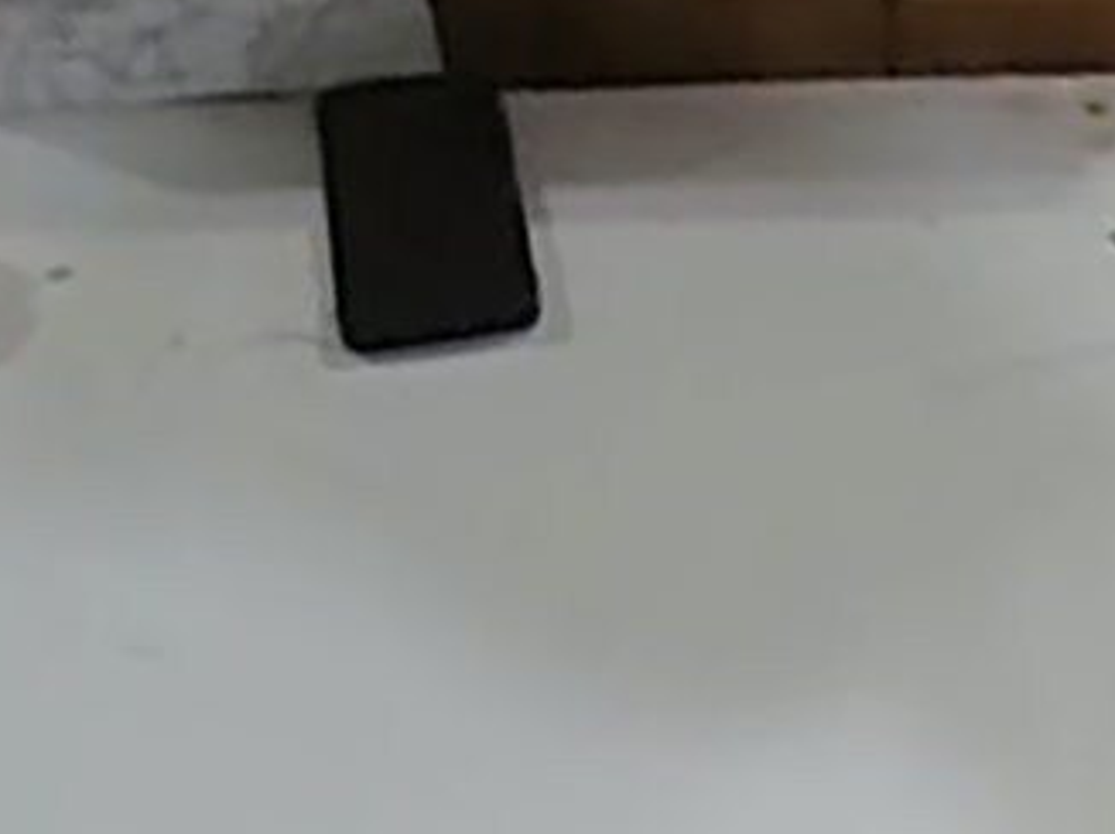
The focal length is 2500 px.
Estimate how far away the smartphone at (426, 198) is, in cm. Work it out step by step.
Edge pixels: (405, 78), (445, 350)
Real size parallel to the image plane ≈ 11.2 cm
Size in pixels = √((445 - 405)² + (350 - 78)²) = 275 px
Distance = focal length · real size / size in pixels = 2500 · 11.2 / 275 = 101.8 cm
